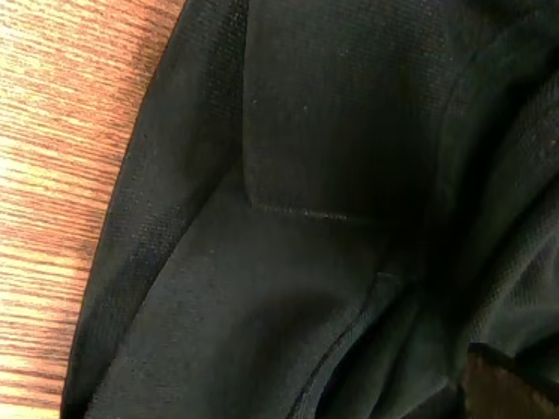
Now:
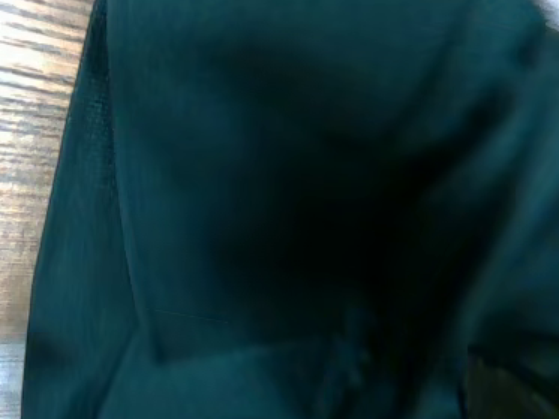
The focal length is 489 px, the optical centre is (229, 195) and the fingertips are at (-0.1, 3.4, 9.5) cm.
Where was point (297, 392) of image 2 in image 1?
[362, 272]
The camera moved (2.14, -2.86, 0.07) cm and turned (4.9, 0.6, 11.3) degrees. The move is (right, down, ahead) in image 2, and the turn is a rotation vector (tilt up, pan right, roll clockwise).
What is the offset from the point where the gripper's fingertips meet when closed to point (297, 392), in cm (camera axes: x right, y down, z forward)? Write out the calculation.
Match in image 1: (362, 272)
Lens distortion: small
Corrected for the turn = (362, 272) rotated by (-4.9, -0.6, -11.3) degrees = (375, 287)
Shift in y = 287 - 392 = -105 px
Pixels from centre = 287 - 195 = 92 px
Depth = (focal length * move down - pixels from centre * move ahead) / shift = (489 * (-2.86) - 92 * 0.07) / (-105) = (-1398.54 - 6.44) / (-105) = -1404.98 / (-105) = 13.4 cm
Right of the camera = (x - centre x) * depth / focal length = (297 - 229) * 13.4 / 489 = 1.9 cm
Down from the camera = (y - centre y) * depth / focal length = (392 - 195) * 13.4 / 489 = 5.4 cm
From the fingertips = (right, down, depth) - fingertips = (1.9, 5.4, 13.4) - (-0.1, 3.4, 9.5) = (2.0, 2.0, 3.9) cm
Would the fingertips close on that exact spot? no
